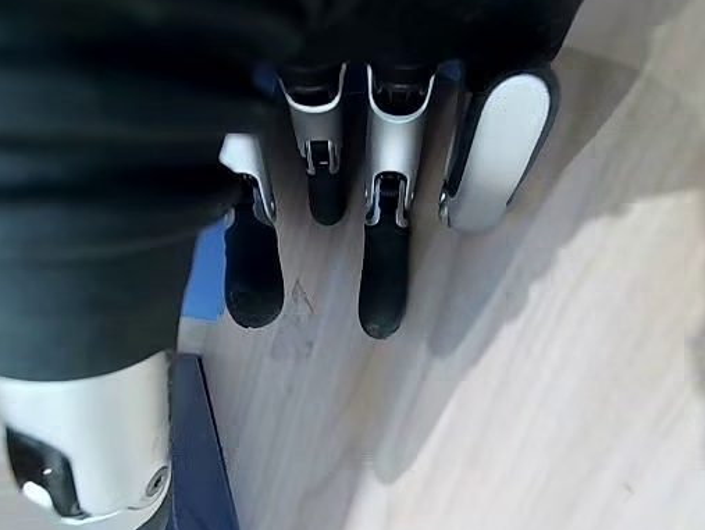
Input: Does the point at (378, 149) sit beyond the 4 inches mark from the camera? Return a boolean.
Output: True
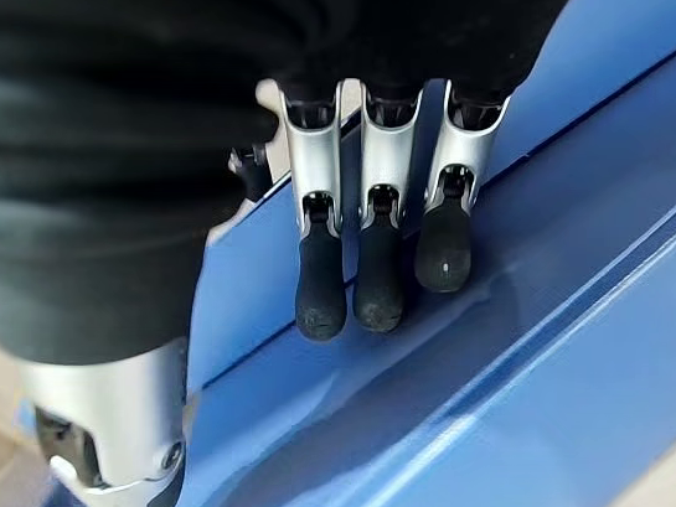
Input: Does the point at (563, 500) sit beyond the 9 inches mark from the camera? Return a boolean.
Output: False
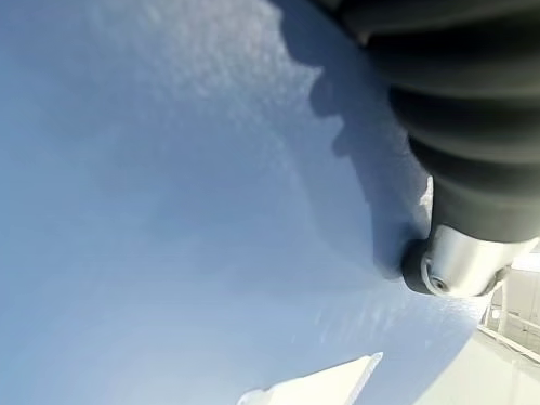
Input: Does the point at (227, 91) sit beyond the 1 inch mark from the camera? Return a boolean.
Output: True
